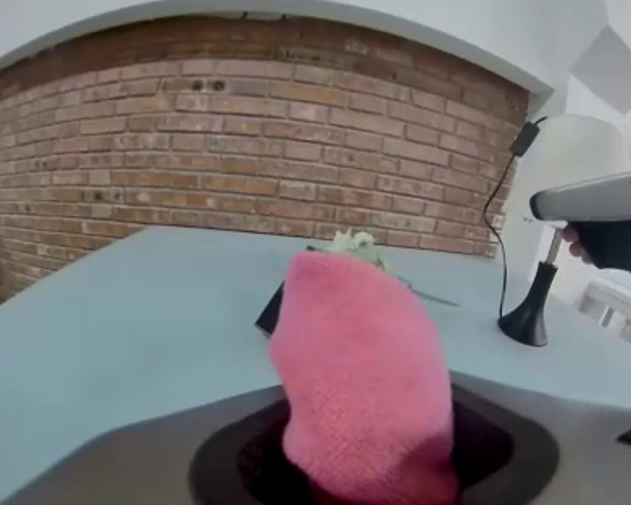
1. checking depth order, the spot at pixel x=217, y=118 or the spot at pixel x=205, y=294 nearer the camera?
spot at pixel x=205, y=294
2. checking depth order, the spot at pixel x=268, y=296 or the spot at pixel x=365, y=110 nearer the camera?
spot at pixel x=268, y=296
3. checking depth order, the spot at pixel x=162, y=199 or the spot at pixel x=194, y=89 nearer the camera?
spot at pixel x=194, y=89
4. I'd like the distance from the camera to the spot at pixel x=221, y=339. (Unit: centimetres) Digits only.
29.5
5. Estimate the real-world distance between the spot at pixel x=205, y=294 and the spot at pixel x=217, y=118. (Unit: centimetres) Digits only.
55.0
6. If you stretched a string from the spot at pixel x=221, y=339 straight to the spot at pixel x=194, y=89, how long would it be, in centimetres? Digits only.
73.1
